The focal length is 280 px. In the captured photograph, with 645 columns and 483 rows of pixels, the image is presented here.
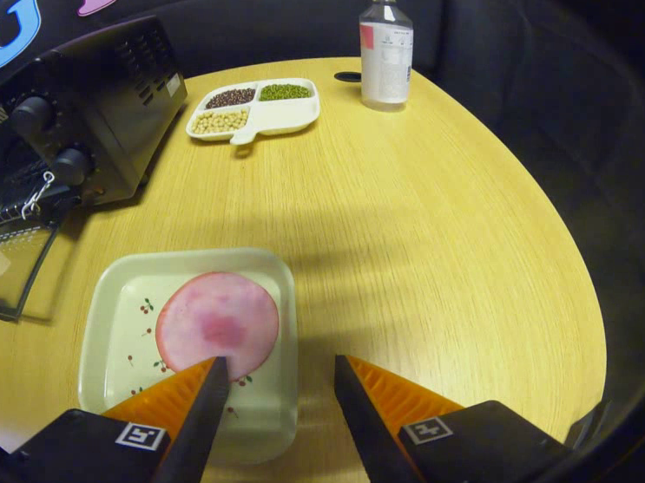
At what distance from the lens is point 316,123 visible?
29.3cm

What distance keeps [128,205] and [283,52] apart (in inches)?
22.40

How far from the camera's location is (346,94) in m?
0.339

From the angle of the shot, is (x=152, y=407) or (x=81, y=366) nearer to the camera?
(x=152, y=407)

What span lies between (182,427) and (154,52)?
0.393 metres

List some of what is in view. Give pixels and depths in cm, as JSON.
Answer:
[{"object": "toaster oven", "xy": [77, 124], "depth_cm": 13.6}, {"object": "ham slice", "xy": [219, 319], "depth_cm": 16.9}]

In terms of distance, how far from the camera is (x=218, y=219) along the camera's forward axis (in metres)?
0.221

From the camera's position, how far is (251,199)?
23.1cm

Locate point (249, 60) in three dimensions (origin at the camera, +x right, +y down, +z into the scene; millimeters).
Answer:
(-147, -494, 525)

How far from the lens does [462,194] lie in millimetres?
227

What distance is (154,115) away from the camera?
0.245 metres

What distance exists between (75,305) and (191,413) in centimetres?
19.3

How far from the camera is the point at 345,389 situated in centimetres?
12.1

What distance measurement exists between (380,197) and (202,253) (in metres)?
0.147

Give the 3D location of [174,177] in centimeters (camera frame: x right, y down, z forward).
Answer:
(-14.9, -7.7, 25.6)

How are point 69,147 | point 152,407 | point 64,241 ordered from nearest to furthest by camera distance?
point 152,407
point 69,147
point 64,241

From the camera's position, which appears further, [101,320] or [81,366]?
[101,320]

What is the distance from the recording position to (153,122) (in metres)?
0.244
